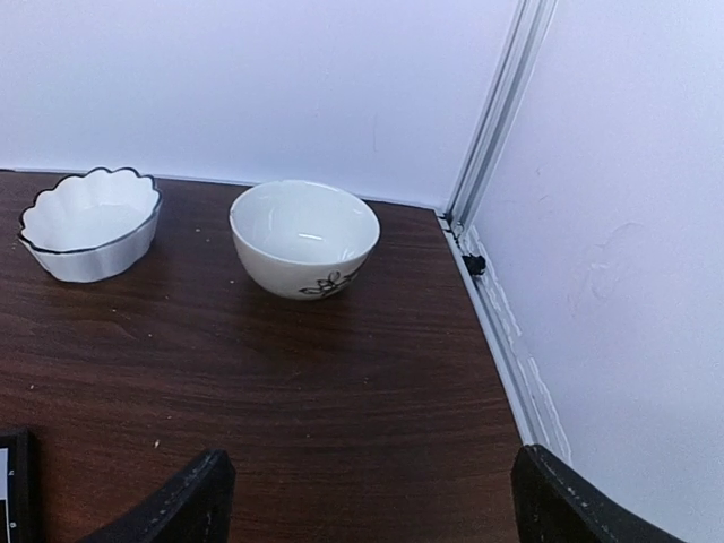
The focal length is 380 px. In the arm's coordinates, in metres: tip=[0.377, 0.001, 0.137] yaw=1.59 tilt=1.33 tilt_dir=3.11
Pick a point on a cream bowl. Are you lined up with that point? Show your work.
Cream bowl: at (306, 234)
Spot straight below the gripper: below the image
Offset right in the image ~ -0.039 m
Offset up in the image ~ 0.250 m
Image right, in the arm's axes = (cos(yaw), sin(yaw)) = (cos(1.59), sin(1.59)) = (-0.019, 1.000)
Image up, in the arm's axes = (-sin(yaw), cos(yaw)) = (-1.000, -0.019)
Move = offset right * image right + offset up * image up = -0.039 * (-0.019, 1.000) + 0.250 * (-1.000, -0.019) = (-0.249, -0.044) m
New position = tip + move = (0.377, 0.001) + (-0.249, -0.044) = (0.128, -0.043) m
Length of the move = sqrt((-0.249)**2 + (-0.044)**2) = 0.253 m
Lined up (within 0.02 m)? 0.253 >= 0.02, so no
